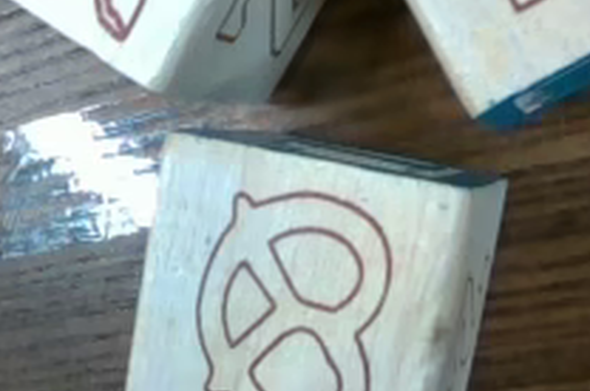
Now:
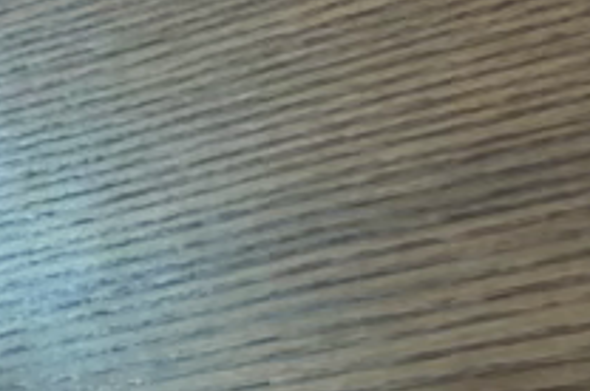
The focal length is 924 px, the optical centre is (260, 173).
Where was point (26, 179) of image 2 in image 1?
out of view
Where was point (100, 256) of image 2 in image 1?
out of view
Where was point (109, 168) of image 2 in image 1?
out of view
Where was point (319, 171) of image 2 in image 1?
out of view
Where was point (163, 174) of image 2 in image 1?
out of view
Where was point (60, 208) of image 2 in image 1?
out of view
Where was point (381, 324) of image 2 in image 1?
out of view
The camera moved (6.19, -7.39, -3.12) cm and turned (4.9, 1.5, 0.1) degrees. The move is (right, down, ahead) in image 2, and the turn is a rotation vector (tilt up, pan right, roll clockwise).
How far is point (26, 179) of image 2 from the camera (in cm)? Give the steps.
In image 1: out of view, so can't triangulate
Depth by eye ≈ 14.1 cm
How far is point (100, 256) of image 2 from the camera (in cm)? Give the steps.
In image 1: out of view, so can't triangulate
Depth by eye ≈ 13.6 cm
